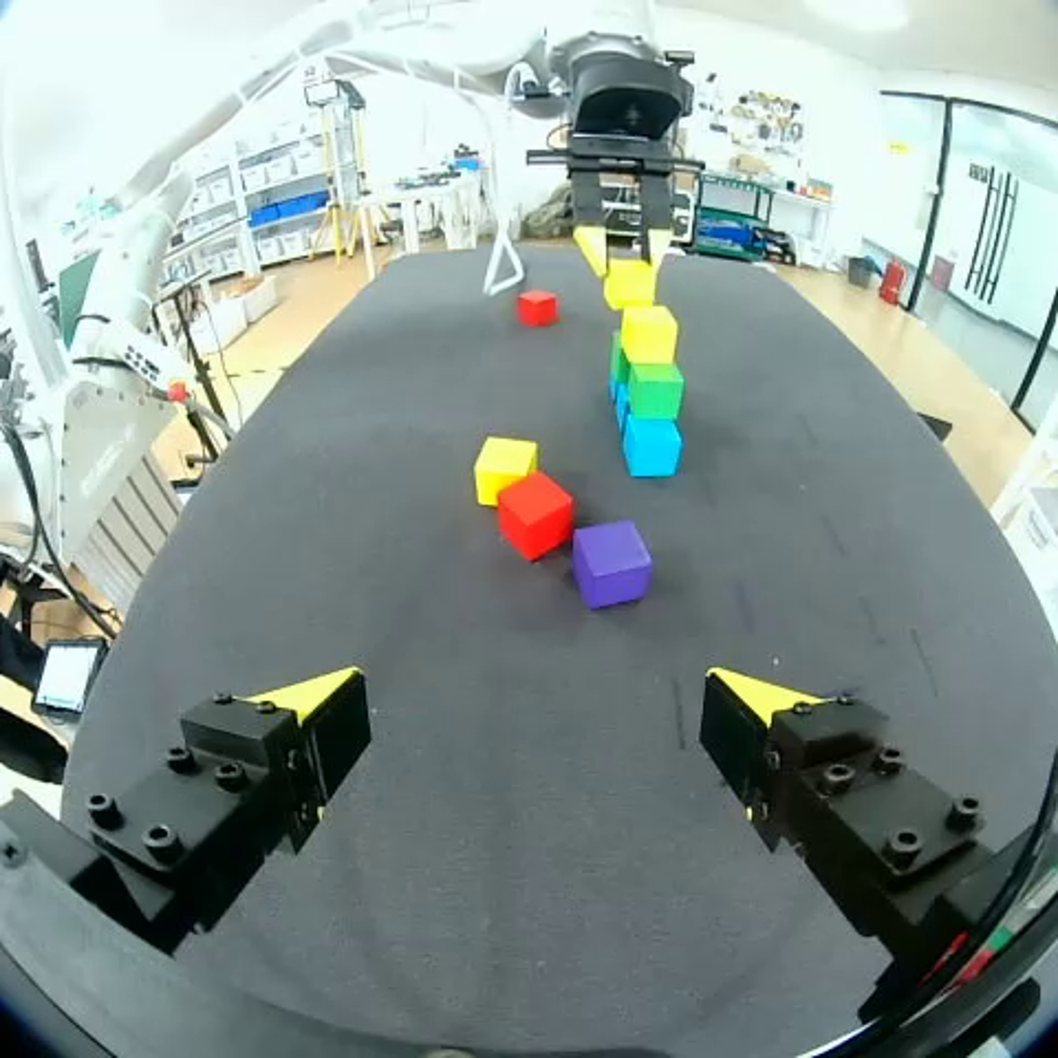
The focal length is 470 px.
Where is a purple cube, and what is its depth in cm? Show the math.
Location: (609, 552)
Endpoints: (604, 526), (619, 601)
Size in the image = sqrt((619 - 604)**2 + (601 - 526)**2) = 76 px
Real size ~ 3.8 cm
Depth = focal length * real size / size in the image = 470 * 3.8 / 76 = 23.5 cm
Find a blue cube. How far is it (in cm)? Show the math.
Location: (653, 441)
Endpoints: (624, 446), (682, 446)
Size in the image = 682 - 624 = 58 px
Real size ~ 3.7 cm
Depth = focal length * real size / size in the image = 470 * 3.7 / 58 = 30.0 cm
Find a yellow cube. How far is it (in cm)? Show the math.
Location: (505, 461)
Endpoints: (474, 471), (530, 471)
Size in the image = 530 - 474 = 56 px
Real size ~ 3.2 cm
Depth = focal length * real size / size in the image = 470 * 3.2 / 56 = 26.9 cm
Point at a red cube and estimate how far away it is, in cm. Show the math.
Location: (534, 508)
Endpoints: (509, 488), (562, 541)
Size in the image = sqrt((562 - 509)**2 + (541 - 488)**2) = 75 px
Real size ~ 4.0 cm
Depth = focal length * real size / size in the image = 470 * 4.0 / 75 = 25.1 cm
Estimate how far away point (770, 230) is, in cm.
348.8
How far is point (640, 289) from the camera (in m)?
0.30
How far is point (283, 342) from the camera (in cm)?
226.1
